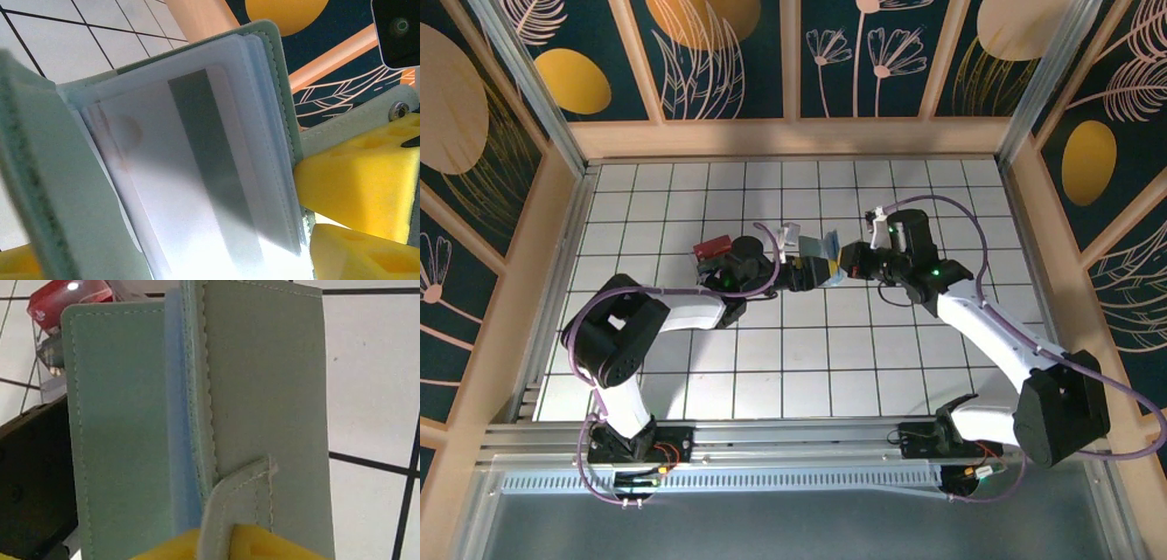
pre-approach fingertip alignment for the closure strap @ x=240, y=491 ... right: 0.4 cm / up: 0.7 cm
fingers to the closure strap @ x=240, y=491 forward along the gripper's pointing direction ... 1.1 cm
